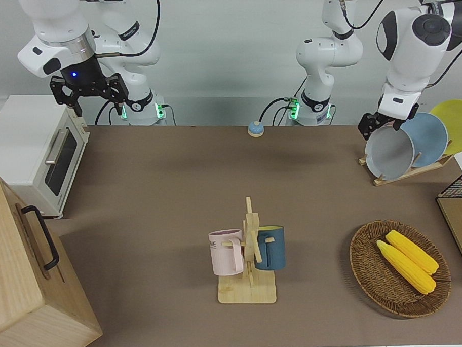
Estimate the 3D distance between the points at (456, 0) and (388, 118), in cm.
27.7
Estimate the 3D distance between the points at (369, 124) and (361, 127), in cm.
3.7
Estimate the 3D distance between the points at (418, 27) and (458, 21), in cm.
12.6
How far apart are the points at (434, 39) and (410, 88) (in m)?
0.113
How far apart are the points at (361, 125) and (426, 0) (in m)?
0.317
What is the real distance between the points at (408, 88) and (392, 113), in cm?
6.0
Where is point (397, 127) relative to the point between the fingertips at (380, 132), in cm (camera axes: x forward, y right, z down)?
-1.9, 4.1, -1.3
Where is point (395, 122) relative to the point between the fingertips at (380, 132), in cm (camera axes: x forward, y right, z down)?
-1.6, 3.7, -2.6
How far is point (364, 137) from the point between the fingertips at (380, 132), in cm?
5.7
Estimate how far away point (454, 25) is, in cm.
65.0
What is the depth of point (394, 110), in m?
0.703
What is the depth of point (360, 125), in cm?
85.0
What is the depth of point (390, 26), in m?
0.671
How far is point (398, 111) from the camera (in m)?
0.701
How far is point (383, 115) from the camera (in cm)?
80.6
